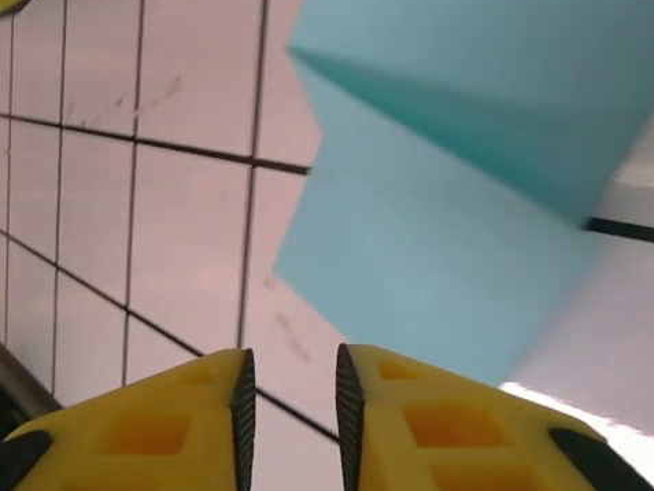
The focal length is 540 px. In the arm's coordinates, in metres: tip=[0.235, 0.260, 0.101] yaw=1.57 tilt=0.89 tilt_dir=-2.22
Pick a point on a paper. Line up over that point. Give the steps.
Paper: pixel (505, 73)
Going straight down, the gripper lands at: (516, 293)
Gap right in the picture ≈ 0.000 m
Gap up in the picture ≈ 0.065 m
Picture right, in the arm's axes = (cos(yaw), sin(yaw)) = (cos(1.57), sin(1.57)) = (0.001, 1.000)
Picture up, in the arm's axes = (-sin(yaw), cos(yaw)) = (-1.000, 0.001)
Move = gap right * picture right + gap up * picture up = 0.000 * (0.001, 1.000) + 0.065 * (-1.000, 0.001) = (-0.065, 0.000) m
Target = tip + move = (0.235, 0.260) + (-0.065, 0.000) = (0.170, 0.260) m
Distance to move = sqrt((-0.065)^2 + 0.000^2) = 0.065 m
Already lined up (within 0.02 m)? 0.065 >= 0.02, so no
